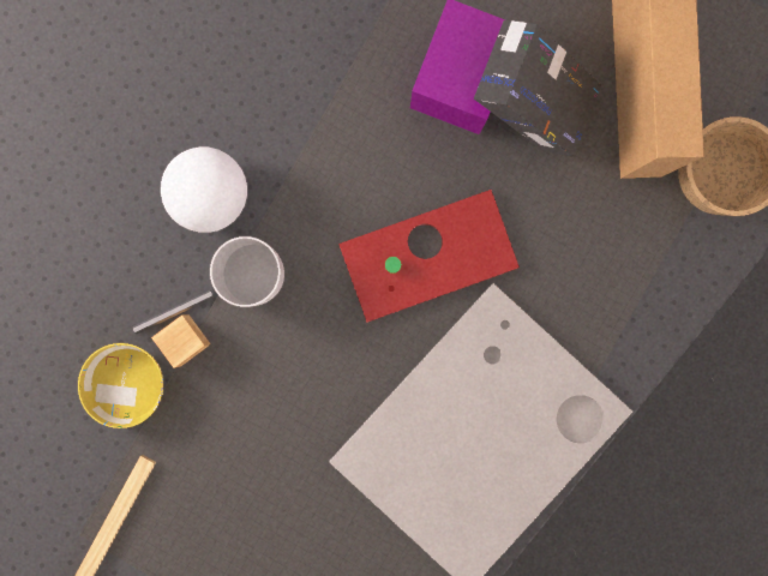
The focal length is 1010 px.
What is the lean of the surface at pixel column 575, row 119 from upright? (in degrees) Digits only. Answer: 39
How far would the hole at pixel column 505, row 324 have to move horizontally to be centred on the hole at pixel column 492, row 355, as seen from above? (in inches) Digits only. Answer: 1.1
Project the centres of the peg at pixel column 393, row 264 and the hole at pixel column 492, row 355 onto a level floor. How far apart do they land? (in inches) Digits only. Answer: 4.4
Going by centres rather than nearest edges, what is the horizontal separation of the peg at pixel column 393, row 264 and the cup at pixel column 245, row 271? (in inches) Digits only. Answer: 4.6
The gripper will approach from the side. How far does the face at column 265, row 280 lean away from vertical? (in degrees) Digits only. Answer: 90
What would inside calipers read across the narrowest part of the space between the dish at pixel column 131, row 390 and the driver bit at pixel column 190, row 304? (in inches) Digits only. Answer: 0.5
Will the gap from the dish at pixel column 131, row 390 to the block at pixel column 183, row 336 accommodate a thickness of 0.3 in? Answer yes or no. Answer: Yes.
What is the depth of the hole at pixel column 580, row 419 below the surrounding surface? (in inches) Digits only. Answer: 0.3
